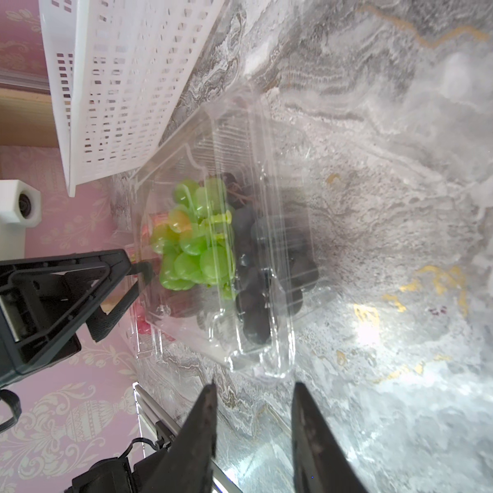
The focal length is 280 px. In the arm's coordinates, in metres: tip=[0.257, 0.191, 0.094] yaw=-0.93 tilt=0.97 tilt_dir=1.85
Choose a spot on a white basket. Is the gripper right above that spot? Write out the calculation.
White basket: at (133, 45)
Where the gripper would land: (383, 329)
Error right in the picture: about -0.158 m
Error up in the picture: about 0.163 m
Picture right, in the arm's axes = (cos(yaw), sin(yaw)) = (cos(-0.93), sin(-0.93)) = (0.598, -0.802)
Picture up, in the arm's axes = (-sin(yaw), cos(yaw)) = (0.802, 0.598)
Move = error right * picture right + error up * picture up = -0.158 * (0.598, -0.802) + 0.163 * (0.802, 0.598) = (0.036, 0.224) m
Target = tip + move = (0.257, 0.191) + (0.036, 0.224) = (0.293, 0.415) m
Distance to move = sqrt(0.036^2 + 0.224^2) = 0.227 m
Lined up (within 0.02 m)? 0.227 >= 0.02, so no
